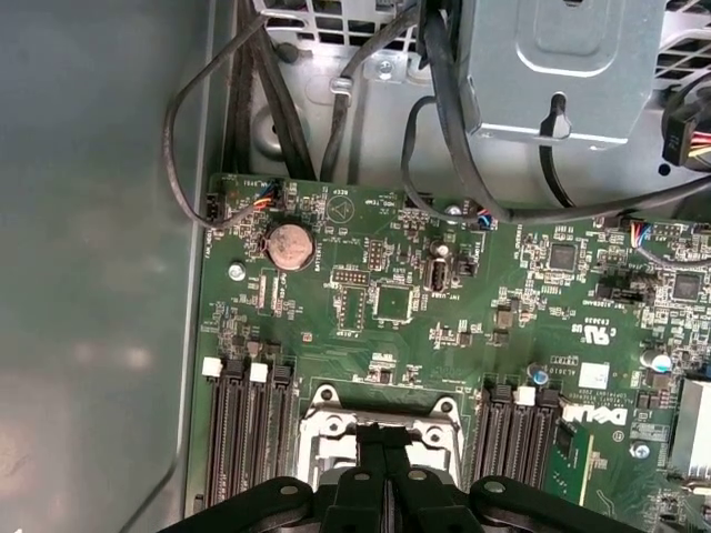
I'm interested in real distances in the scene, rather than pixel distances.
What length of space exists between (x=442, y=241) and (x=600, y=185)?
0.275 feet

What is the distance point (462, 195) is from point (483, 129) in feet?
0.31

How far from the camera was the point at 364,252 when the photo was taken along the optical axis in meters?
0.20

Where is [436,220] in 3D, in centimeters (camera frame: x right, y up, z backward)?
(3.6, 2.3, -19.8)

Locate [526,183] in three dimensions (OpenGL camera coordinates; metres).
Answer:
(0.082, 0.042, -0.209)

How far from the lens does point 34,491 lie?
0.356 feet

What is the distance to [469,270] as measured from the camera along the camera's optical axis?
0.20 meters

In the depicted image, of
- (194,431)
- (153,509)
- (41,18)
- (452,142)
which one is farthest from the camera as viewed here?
(194,431)

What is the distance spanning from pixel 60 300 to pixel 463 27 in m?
0.13

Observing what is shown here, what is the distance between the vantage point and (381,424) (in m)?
0.20

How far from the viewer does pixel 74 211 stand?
113 mm

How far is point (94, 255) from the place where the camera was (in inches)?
4.89

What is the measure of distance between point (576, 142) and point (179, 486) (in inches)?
8.43

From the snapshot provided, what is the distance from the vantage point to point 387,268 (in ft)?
0.66

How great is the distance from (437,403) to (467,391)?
1.5cm

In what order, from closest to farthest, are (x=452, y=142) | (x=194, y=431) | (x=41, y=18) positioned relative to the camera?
(x=41, y=18) → (x=452, y=142) → (x=194, y=431)

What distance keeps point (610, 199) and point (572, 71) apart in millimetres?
118

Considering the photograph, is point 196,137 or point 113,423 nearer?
point 113,423

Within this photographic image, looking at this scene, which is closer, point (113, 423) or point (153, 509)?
point (113, 423)

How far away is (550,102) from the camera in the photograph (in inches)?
4.46

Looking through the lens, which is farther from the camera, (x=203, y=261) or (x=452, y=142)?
(x=203, y=261)

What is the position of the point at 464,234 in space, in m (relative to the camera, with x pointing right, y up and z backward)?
(0.049, 0.017, -0.198)

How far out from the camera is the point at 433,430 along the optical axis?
0.20 m
